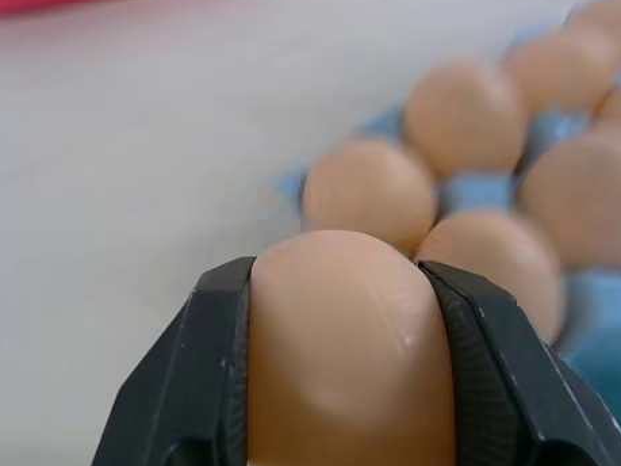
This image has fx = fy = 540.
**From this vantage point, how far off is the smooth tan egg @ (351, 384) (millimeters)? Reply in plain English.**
The smooth tan egg @ (351, 384) is at a depth of 74 millimeters.

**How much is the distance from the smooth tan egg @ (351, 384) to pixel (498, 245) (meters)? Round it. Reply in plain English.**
The Euclidean distance from the smooth tan egg @ (351, 384) to pixel (498, 245) measures 0.07 meters.

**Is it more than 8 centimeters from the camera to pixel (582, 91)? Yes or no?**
Yes.

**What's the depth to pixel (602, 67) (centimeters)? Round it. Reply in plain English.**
The camera is separated from pixel (602, 67) by 19 centimeters.

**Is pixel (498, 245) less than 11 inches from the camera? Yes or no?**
Yes.

